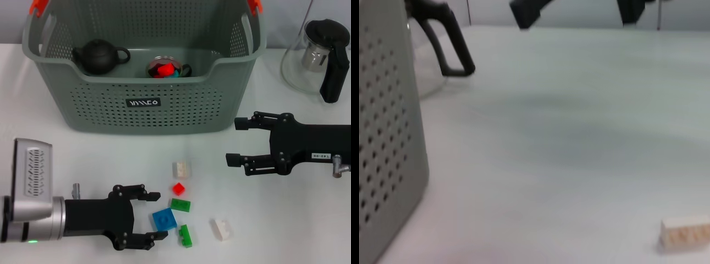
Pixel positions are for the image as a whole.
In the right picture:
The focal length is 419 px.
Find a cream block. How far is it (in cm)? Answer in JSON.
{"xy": [687, 233], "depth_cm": 26.9}
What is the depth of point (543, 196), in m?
0.322
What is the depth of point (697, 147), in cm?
38.8
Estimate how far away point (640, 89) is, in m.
0.520
